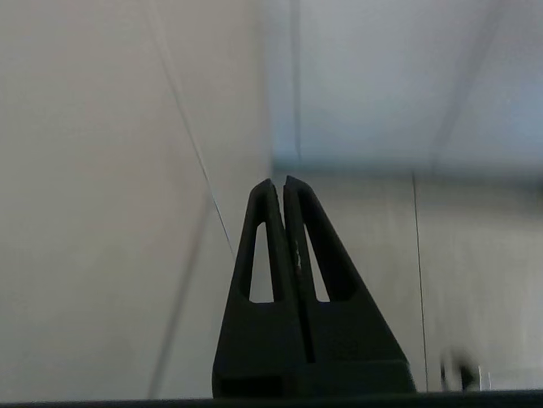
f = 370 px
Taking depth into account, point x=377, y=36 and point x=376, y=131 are 9.2 inches apart.
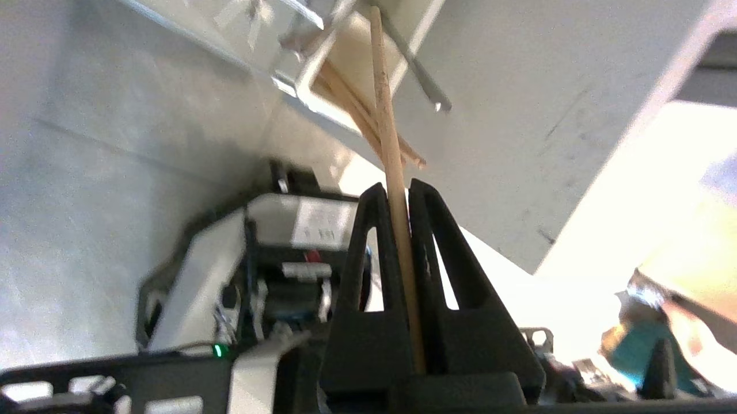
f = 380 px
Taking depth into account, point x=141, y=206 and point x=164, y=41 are 14.0 inches apart.
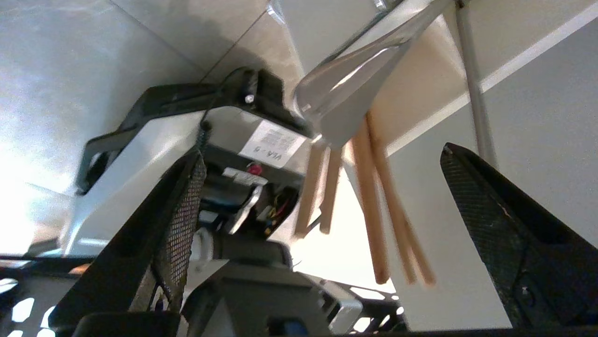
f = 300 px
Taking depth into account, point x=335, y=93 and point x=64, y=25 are 29.4 inches apart.
